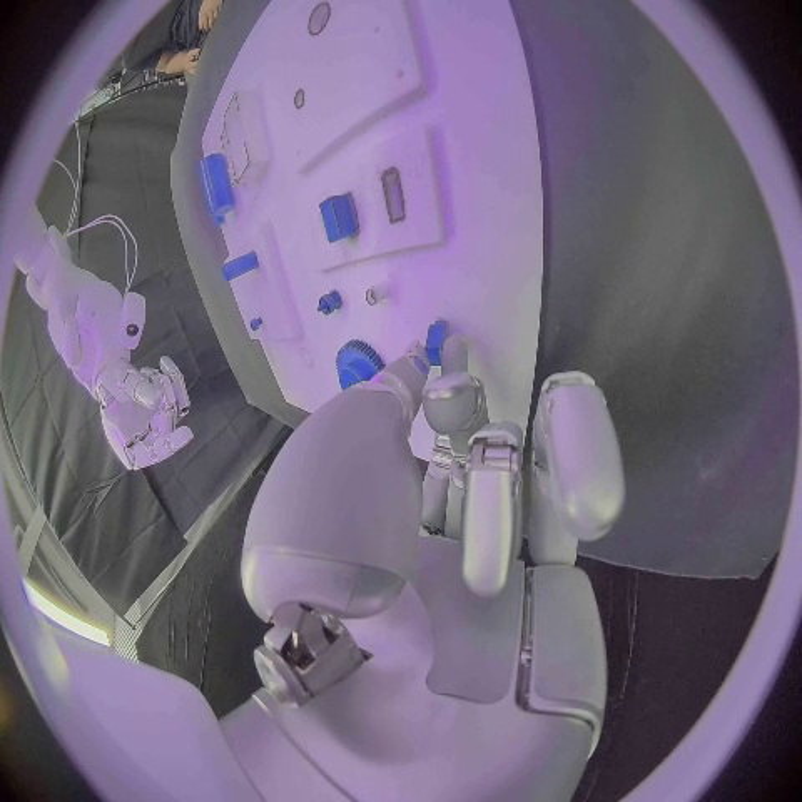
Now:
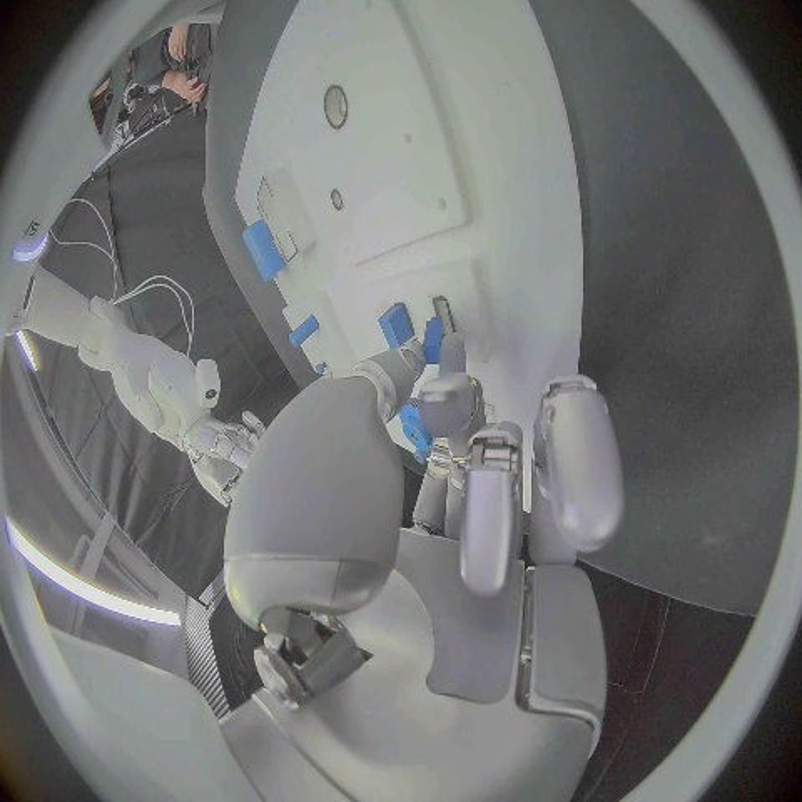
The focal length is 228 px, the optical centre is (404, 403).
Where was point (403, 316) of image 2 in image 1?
[350, 205]
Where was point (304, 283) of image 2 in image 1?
[251, 218]
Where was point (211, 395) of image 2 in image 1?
[132, 331]
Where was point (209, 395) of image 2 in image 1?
[131, 330]
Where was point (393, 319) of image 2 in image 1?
[337, 206]
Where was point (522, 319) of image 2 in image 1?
[477, 185]
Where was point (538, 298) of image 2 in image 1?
[494, 156]
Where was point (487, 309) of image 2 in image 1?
[438, 180]
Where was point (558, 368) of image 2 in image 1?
[521, 239]
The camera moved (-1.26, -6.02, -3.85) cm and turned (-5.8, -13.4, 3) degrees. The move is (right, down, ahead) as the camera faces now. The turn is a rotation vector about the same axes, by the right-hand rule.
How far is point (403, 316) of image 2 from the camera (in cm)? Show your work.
In image 1: (350, 205)
Lens distortion: too large to triangulate
Estimated depth ≈ 15.0 cm
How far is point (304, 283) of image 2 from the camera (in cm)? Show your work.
In image 1: (251, 218)
Lens distortion: too large to triangulate
Estimated depth ≈ 24.2 cm
